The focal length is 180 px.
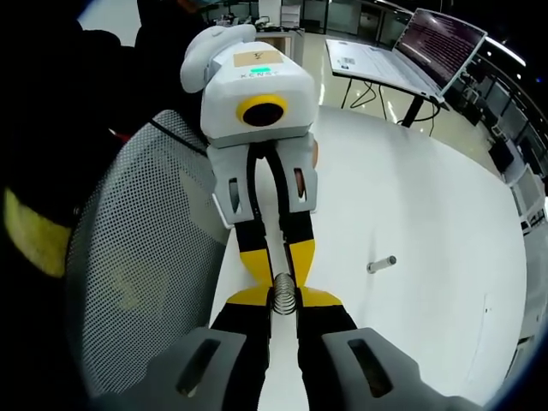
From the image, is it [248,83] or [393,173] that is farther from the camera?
[393,173]

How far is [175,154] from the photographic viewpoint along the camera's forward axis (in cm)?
18.3

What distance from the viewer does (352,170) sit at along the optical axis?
1.005 ft

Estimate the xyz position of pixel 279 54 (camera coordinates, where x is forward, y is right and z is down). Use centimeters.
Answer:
(7.2, -0.1, -8.4)

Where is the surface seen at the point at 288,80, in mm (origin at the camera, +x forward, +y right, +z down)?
(70, 4, -60)

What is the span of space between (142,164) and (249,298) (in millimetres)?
173

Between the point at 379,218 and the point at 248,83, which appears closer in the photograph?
the point at 248,83

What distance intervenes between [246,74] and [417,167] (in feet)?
1.342

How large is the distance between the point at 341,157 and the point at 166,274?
34.1 cm

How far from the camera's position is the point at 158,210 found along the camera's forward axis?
0.172 m

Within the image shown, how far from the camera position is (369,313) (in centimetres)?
19.8

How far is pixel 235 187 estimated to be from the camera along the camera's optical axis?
0.136 metres

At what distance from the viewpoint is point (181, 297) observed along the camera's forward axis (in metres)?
0.194

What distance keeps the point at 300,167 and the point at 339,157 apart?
21.4 centimetres

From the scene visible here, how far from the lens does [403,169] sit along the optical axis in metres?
0.312

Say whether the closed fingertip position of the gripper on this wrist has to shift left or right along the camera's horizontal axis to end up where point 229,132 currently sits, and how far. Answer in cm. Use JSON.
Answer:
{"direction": "left", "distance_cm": 3.6}

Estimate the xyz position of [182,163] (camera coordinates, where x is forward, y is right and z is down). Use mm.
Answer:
(194, -120, -56)

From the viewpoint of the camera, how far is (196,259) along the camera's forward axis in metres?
0.223

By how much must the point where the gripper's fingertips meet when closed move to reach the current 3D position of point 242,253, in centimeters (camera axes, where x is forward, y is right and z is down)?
(0.7, -3.3, -2.7)

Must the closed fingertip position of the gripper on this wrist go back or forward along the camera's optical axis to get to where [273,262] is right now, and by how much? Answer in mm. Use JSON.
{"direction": "forward", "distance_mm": 111}

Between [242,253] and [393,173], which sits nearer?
[242,253]

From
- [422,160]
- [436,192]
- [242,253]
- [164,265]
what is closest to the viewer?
[242,253]

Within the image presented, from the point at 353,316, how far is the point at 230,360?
217 mm

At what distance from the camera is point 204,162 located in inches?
8.74

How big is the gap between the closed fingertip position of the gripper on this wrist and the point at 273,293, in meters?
0.015

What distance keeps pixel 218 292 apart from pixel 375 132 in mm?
450

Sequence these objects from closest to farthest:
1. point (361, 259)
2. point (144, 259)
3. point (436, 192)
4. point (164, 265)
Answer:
point (144, 259)
point (164, 265)
point (361, 259)
point (436, 192)
